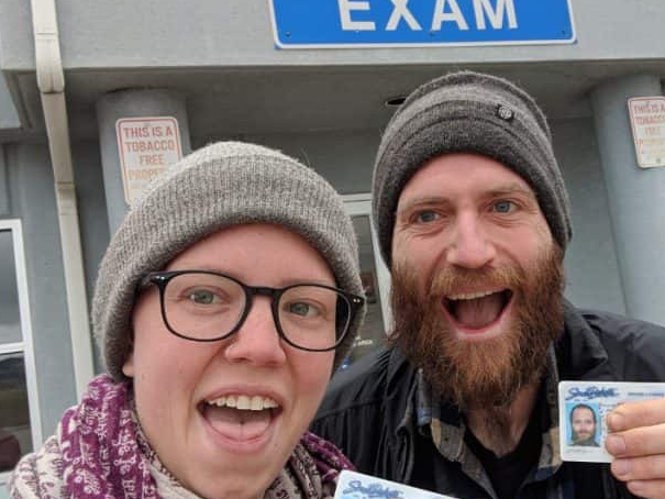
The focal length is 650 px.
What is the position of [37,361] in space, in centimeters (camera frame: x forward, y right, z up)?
(423, -179, -68)

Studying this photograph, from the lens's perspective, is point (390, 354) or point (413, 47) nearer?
point (390, 354)

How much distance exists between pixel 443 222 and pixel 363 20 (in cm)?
231

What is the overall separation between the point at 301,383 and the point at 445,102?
1023 mm

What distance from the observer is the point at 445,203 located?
183 cm

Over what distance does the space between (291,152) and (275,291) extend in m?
3.66

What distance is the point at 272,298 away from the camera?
1.19 metres

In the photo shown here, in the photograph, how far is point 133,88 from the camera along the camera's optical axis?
12.4 ft

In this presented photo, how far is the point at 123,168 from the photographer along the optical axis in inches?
147

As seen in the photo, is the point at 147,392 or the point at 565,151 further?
the point at 565,151

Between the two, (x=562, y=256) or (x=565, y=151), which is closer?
(x=562, y=256)

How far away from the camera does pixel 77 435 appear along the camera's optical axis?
1.14 metres

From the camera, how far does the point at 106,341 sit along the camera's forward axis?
1267 millimetres

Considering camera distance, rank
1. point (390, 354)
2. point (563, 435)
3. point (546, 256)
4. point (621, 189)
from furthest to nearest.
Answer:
point (621, 189), point (390, 354), point (546, 256), point (563, 435)

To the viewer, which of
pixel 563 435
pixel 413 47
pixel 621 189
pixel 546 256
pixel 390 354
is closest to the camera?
pixel 563 435

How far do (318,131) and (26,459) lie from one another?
3897mm

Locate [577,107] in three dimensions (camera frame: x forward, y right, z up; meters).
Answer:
(4.92, 1.91, 1.11)

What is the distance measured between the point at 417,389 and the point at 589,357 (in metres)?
0.49

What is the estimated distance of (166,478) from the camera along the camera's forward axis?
113 cm

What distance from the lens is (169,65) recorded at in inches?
141

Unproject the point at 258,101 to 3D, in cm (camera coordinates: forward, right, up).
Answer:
(418, -45, 93)

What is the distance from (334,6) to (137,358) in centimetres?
303

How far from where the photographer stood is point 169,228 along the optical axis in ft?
3.92
